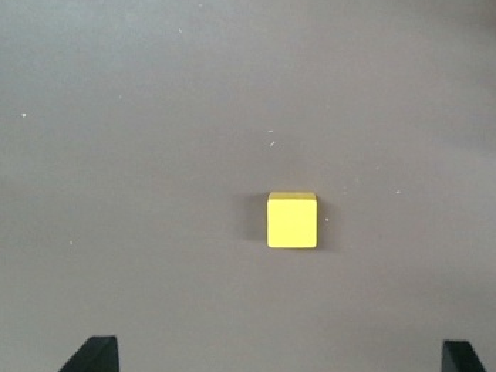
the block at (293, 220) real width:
51 mm
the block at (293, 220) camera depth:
555 mm
